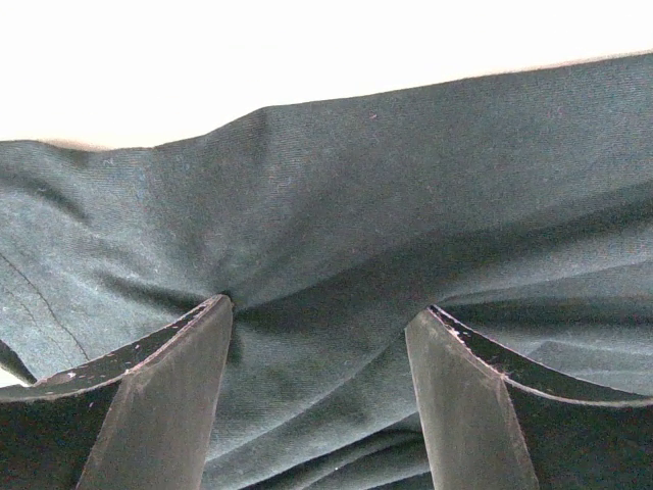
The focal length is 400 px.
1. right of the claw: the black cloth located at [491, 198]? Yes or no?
yes
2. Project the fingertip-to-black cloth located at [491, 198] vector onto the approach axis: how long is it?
About 0.3 inches along the axis.
